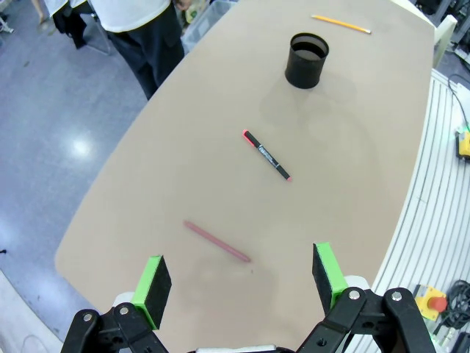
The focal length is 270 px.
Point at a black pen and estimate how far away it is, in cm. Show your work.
Location: (247, 135)
Endpoints: (243, 131), (291, 179)
Size in the image = √((291 - 243)² + (179 - 131)²) = 68 px
Physical size ≈ 13.6 cm
Depth = focal length · physical size / size in the image = 270 · 13.6 / 68 = 54.0 cm
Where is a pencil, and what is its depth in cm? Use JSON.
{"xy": [313, 16], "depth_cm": 63.1}
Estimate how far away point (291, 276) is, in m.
0.46
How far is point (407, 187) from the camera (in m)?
0.49
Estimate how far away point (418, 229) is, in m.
0.59
